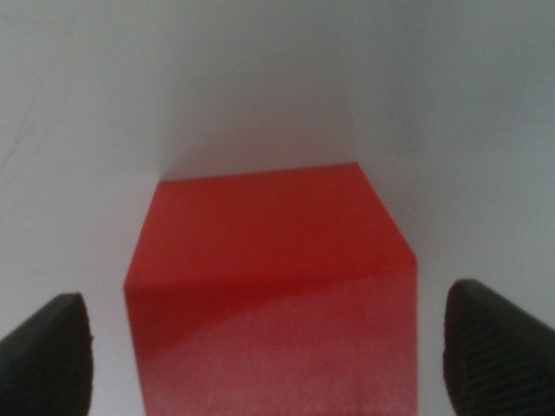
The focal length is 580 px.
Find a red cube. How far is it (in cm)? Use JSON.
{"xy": [273, 289], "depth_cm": 9.5}
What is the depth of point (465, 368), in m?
0.110
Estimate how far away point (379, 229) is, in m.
0.109
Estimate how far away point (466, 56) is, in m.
0.131
